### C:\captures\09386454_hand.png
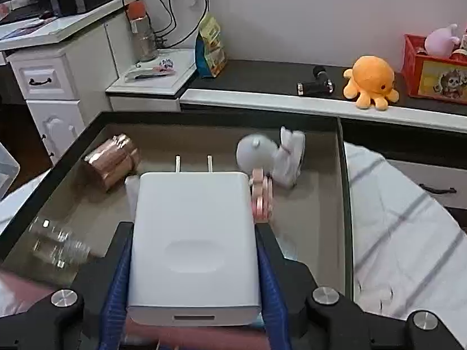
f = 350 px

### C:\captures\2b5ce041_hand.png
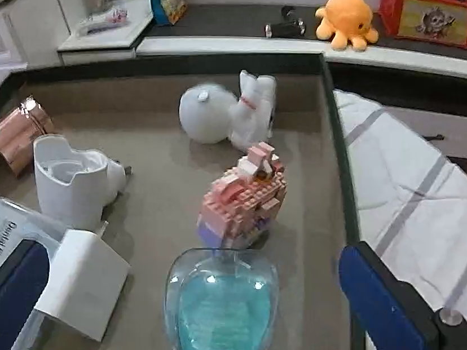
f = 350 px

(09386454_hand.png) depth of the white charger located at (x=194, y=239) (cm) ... 10.7
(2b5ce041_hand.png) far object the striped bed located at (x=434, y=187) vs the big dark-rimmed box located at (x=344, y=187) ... striped bed
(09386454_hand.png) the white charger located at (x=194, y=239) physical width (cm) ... 3.9
